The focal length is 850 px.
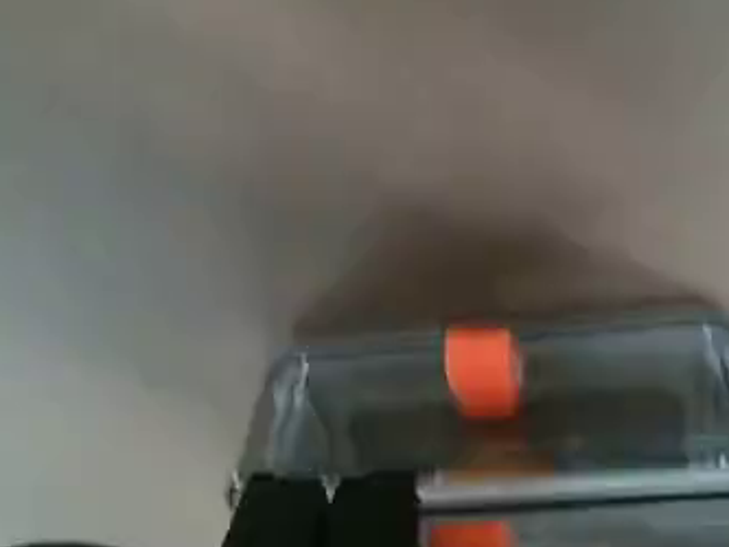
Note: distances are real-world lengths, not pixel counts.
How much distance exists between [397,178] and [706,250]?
0.076m

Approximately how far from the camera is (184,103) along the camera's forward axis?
0.191 m

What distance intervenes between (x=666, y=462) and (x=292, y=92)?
11.4cm

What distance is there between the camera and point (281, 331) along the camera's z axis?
23.5 centimetres

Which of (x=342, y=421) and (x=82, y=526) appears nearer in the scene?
(x=342, y=421)

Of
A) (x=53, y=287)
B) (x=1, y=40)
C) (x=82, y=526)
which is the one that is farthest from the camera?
(x=82, y=526)

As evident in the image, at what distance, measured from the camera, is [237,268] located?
0.728 feet

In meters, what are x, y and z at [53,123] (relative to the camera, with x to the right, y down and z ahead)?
(-0.073, -0.035, 0.199)

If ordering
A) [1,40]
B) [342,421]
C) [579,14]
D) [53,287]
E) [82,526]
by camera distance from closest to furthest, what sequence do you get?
[579,14] → [1,40] → [342,421] → [53,287] → [82,526]

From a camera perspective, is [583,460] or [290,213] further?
[290,213]

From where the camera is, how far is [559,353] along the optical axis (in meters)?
0.209

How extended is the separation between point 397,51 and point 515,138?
33mm

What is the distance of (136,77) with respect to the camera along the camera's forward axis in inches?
7.42

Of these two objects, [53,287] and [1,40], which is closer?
[1,40]

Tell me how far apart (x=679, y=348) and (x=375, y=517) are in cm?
10.6

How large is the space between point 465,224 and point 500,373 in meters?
0.037

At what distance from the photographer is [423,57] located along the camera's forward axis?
0.580 feet

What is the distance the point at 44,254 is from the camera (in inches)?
8.94

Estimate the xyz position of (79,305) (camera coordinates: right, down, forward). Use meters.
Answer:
(-0.079, 0.009, 0.238)

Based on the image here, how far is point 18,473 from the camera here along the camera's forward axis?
29.6 centimetres

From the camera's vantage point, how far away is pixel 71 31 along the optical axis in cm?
18.3

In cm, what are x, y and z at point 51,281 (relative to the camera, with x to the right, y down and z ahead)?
(-8.6, 0.2, 23.3)

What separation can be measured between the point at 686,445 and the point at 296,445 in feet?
0.296
